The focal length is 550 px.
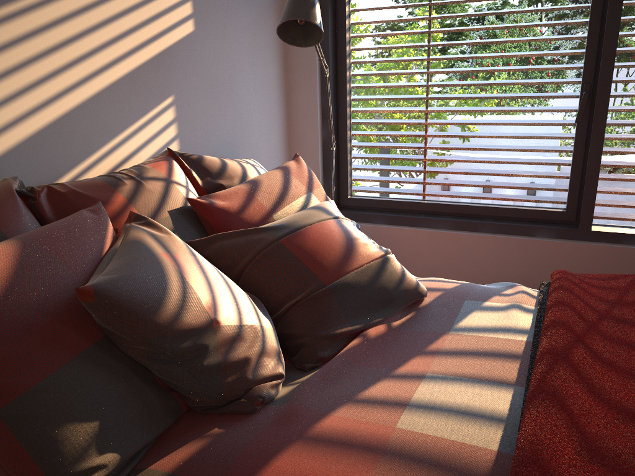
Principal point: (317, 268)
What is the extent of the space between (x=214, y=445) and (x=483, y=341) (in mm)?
833

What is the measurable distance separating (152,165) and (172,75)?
0.58 m

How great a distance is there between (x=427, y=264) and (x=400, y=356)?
1.78 m

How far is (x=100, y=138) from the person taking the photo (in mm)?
2027

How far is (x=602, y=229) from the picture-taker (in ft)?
9.53

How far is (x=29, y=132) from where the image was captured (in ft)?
5.79

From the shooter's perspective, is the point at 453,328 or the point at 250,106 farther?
the point at 250,106

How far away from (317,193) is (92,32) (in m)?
1.01

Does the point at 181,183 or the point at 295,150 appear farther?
the point at 295,150

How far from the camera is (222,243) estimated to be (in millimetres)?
1802

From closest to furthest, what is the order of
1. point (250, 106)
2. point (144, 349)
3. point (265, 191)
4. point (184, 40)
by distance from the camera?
point (144, 349) < point (265, 191) < point (184, 40) < point (250, 106)

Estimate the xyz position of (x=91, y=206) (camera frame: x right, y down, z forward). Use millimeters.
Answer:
(-662, -180, 1608)

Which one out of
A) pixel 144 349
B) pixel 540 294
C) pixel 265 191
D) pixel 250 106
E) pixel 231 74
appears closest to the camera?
pixel 144 349

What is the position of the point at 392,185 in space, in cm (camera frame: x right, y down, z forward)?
(46, -51, 339)

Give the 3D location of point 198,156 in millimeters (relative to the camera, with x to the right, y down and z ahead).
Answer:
(-478, -450, 2210)

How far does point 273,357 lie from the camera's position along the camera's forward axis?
1.44 metres

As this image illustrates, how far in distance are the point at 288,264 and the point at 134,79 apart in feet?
3.47

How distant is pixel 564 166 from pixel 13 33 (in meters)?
2.60

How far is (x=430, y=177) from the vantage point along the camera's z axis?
10.7 ft

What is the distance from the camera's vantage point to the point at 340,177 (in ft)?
11.5

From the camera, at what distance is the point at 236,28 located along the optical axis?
8.97ft

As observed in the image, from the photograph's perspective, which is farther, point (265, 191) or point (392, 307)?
point (265, 191)

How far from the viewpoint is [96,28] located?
77.0 inches
